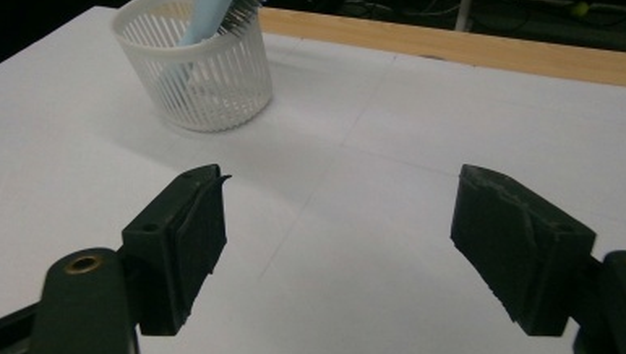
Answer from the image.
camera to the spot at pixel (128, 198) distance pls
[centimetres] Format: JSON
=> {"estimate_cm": 29.6}
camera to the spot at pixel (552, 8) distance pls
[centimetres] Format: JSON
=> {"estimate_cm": 170.1}
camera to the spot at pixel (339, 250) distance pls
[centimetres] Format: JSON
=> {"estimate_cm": 24.3}
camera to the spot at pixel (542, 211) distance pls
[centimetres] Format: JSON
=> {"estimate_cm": 7.4}
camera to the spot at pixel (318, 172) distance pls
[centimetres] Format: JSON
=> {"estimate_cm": 29.0}
